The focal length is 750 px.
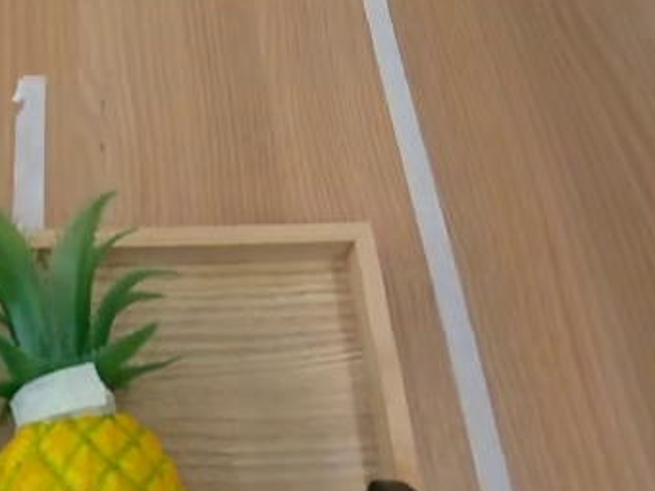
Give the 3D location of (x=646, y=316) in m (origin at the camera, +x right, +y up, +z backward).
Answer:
(0.130, -0.030, -0.321)

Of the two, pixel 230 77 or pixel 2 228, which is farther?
pixel 230 77

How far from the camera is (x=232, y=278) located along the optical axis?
282mm

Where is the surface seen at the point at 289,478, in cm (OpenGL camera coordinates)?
(-1.3, -7.9, -24.8)

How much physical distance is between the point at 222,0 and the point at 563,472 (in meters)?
0.26

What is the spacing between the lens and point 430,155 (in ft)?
1.12

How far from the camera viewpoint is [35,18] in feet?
1.11

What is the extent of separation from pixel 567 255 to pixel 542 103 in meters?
0.08

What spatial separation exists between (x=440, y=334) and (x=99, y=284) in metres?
0.13

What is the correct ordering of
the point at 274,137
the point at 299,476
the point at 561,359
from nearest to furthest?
the point at 299,476 < the point at 561,359 < the point at 274,137

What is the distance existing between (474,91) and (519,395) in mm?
150

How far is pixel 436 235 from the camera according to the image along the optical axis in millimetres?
321

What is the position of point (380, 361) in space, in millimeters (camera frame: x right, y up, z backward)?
(18, -40, -260)

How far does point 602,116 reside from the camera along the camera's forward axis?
1.227 ft

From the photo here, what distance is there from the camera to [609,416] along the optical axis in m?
0.29

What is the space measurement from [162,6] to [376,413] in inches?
8.63

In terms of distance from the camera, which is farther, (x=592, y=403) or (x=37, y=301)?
(x=592, y=403)

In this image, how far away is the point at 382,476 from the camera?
0.25m

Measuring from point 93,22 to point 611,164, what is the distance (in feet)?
0.81

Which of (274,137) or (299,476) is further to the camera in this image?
(274,137)

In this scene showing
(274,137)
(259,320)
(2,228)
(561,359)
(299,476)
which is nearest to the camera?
(2,228)

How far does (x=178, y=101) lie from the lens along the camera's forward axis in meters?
0.33

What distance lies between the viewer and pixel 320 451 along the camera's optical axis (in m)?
0.26
